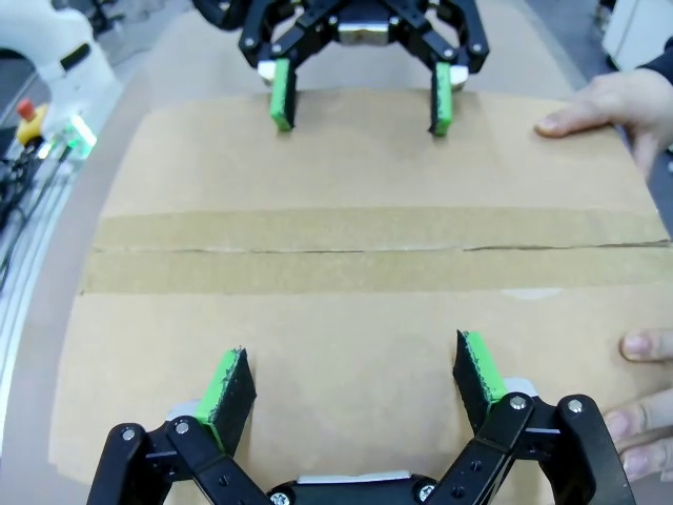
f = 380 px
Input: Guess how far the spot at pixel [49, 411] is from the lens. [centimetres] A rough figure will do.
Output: It's roughly 24 cm from the lens.
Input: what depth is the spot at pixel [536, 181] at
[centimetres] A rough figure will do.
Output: Somewhere near 19 cm.
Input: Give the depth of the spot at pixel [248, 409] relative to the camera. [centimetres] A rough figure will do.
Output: About 13 cm.
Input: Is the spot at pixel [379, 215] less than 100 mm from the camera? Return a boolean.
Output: false
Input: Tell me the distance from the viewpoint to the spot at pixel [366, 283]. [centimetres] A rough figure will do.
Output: That's 17 cm.
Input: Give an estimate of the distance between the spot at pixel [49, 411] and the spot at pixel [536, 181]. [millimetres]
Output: My estimate is 398 mm.
